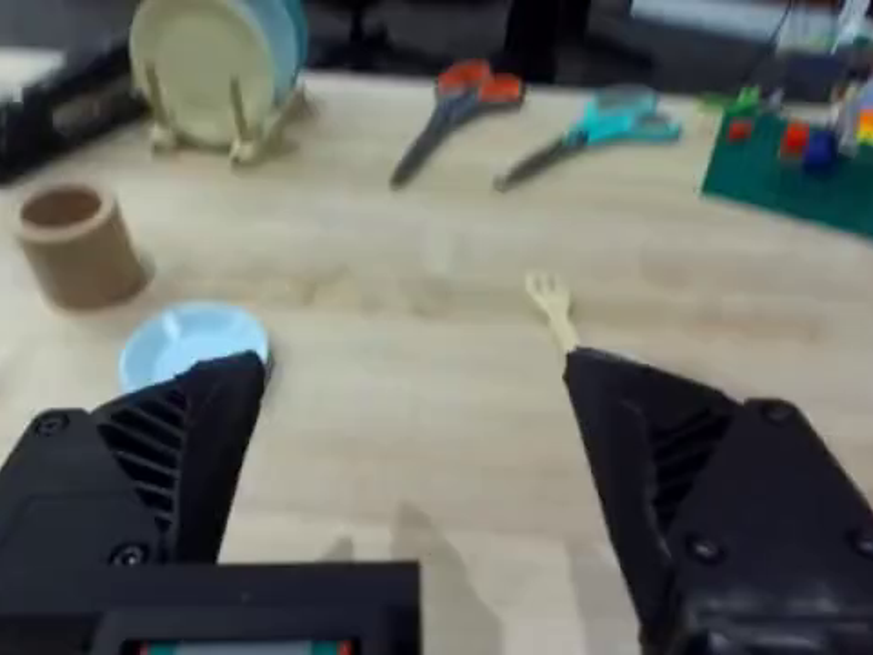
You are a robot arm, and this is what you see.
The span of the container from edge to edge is 5.4 cm.
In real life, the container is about 7.8 cm long.
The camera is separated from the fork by 41.1 cm.
